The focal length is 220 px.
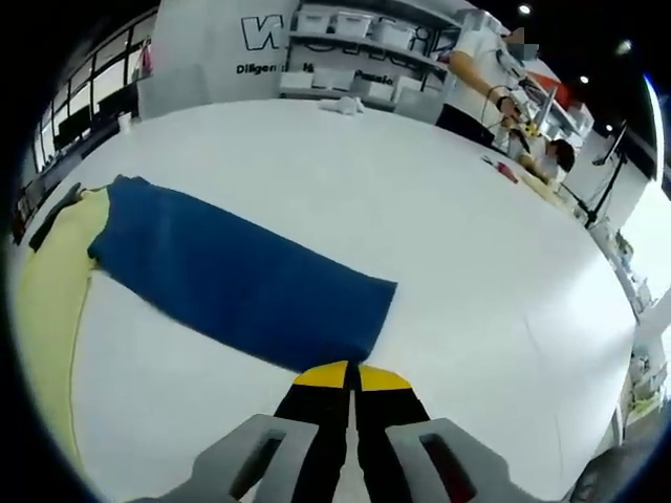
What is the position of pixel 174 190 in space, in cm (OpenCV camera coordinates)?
(-21.5, -9.1, 20.4)

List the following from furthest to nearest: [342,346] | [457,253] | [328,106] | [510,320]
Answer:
1. [328,106]
2. [457,253]
3. [510,320]
4. [342,346]

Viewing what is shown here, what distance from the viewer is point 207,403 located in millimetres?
88

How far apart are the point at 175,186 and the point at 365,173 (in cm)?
26.3

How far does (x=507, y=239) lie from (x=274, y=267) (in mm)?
315

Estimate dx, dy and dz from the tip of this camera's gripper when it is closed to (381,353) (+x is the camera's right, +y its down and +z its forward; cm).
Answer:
(1.1, 0.3, 0.5)

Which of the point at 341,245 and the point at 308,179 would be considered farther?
the point at 308,179

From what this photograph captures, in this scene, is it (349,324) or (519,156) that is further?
(519,156)

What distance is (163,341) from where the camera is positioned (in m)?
0.103

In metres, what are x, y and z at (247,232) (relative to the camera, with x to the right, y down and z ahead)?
(-0.081, -0.025, 0.167)

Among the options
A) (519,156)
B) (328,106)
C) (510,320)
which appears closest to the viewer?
(510,320)

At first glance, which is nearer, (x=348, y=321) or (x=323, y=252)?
(x=348, y=321)

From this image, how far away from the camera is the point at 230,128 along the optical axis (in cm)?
37.7

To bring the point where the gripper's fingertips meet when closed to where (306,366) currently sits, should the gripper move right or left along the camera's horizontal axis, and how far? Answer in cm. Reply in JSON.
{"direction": "left", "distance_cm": 3.4}

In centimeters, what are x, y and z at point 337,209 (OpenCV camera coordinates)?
(-1.0, -5.5, 22.4)

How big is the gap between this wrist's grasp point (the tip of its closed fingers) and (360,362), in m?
0.009

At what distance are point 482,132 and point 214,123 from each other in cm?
116.5

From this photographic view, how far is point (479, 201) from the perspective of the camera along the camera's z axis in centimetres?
32.8

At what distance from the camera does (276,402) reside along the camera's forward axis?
101mm

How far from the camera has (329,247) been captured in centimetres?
18.5

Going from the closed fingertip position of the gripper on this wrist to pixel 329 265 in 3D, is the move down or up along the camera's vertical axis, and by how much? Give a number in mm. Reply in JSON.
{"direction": "up", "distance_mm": 53}

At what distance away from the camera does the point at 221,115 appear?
1.522 feet

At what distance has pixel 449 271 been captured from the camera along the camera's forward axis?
19.4 centimetres

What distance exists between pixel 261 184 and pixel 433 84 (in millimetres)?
2764

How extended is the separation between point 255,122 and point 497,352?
0.604 m

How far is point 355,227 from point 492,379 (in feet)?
0.592

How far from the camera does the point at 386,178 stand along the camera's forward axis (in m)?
0.296
